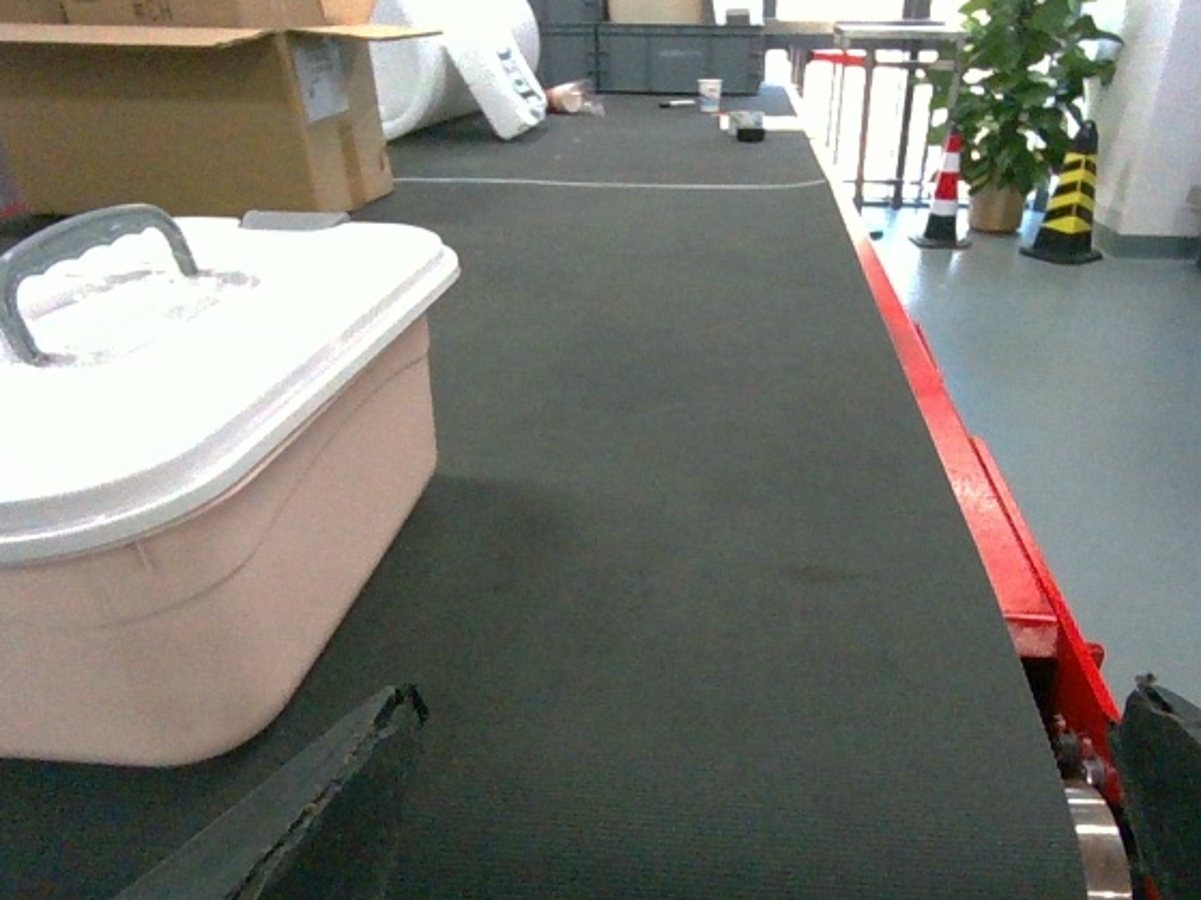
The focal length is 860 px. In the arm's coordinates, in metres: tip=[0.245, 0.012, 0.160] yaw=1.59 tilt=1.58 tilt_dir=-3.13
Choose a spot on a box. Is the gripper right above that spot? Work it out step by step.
Box: at (175, 604)
Going straight down, the gripper lands: below the image
Offset right in the image ~ -0.193 m
Offset up in the image ~ 0.171 m
Image right, in the arm's axes = (cos(yaw), sin(yaw)) = (cos(1.59), sin(1.59)) = (-0.019, 1.000)
Image up, in the arm's axes = (-sin(yaw), cos(yaw)) = (-1.000, -0.019)
Move = offset right * image right + offset up * image up = -0.193 * (-0.019, 1.000) + 0.171 * (-1.000, -0.019) = (-0.167, -0.196) m
Goal = tip + move = (0.245, 0.012) + (-0.167, -0.196) = (0.078, -0.184) m
Length of the move = sqrt((-0.167)**2 + (-0.196)**2) = 0.257 m
Lined up (within 0.02 m)? 0.257 >= 0.02, so no
